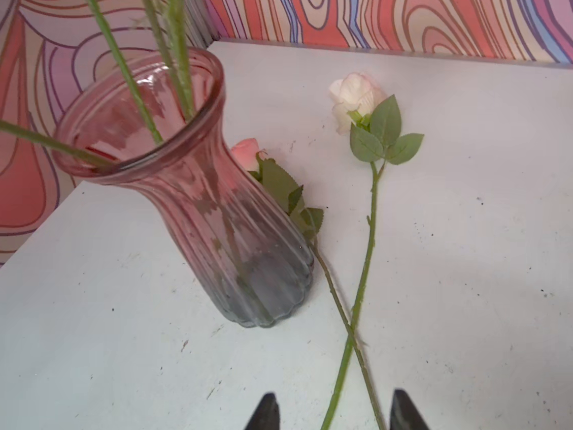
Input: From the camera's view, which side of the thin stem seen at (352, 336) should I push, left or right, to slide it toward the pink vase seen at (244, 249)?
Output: Right.
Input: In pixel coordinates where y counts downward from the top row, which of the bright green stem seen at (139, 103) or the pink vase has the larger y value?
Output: The pink vase.
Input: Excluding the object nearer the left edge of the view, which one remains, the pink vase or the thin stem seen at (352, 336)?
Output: The thin stem.
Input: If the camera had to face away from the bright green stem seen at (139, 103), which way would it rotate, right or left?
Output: Right.
